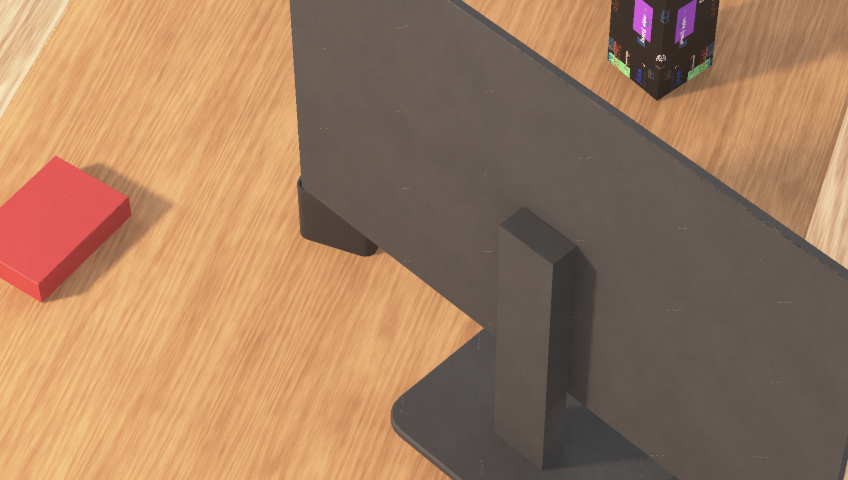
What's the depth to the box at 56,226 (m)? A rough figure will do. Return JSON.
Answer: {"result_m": 2.2}
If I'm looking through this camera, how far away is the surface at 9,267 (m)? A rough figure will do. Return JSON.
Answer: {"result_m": 2.2}
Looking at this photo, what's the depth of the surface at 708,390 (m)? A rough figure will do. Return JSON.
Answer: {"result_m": 1.9}
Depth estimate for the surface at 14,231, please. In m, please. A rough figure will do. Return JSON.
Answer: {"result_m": 2.2}
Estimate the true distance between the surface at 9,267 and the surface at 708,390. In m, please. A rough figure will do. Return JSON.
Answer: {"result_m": 0.7}
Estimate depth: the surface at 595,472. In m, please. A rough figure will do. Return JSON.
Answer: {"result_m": 2.1}
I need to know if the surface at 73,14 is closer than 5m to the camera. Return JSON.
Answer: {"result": true}
